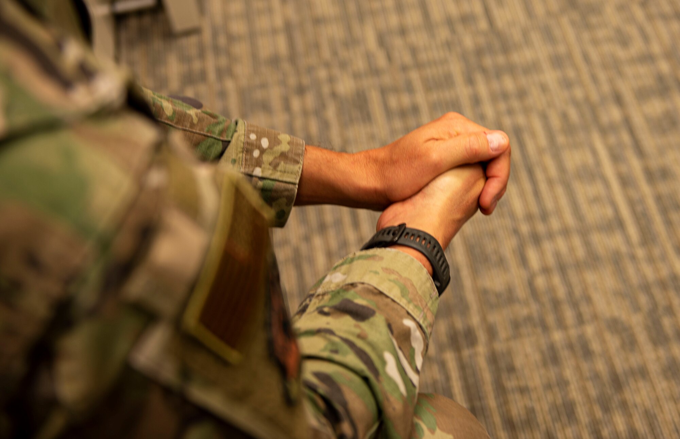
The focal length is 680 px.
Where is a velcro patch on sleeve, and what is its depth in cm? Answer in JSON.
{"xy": [232, 276], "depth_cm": 35.7}
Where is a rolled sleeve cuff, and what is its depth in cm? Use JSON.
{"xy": [388, 281], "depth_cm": 53.5}
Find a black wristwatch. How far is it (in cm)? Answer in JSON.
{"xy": [419, 245], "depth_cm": 59.1}
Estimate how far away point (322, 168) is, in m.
0.654
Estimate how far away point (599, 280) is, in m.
0.816
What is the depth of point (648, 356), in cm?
77.4
